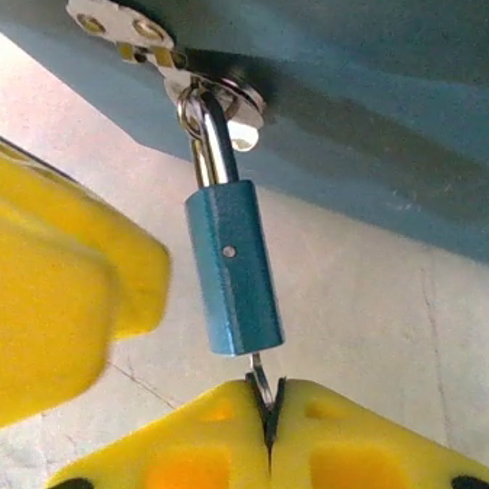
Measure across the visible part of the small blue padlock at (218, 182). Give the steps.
Real size ≈ 4.2 cm
Edge pixels: (202, 90), (249, 353)
Size in the image = √((249 − 202)² + (353 − 90)²) = 267 px
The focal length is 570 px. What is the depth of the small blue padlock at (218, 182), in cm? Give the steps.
Depth = focal length × real size / size in the image = 570 × 4.2 / 267 = 9.0 cm
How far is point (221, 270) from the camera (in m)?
0.08
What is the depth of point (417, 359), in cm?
11.9
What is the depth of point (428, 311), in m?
0.12
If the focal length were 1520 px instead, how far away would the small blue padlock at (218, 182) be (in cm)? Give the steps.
Depth = focal length × real size / size in the image = 1520 × 4.2 / 267 = 23.9 cm
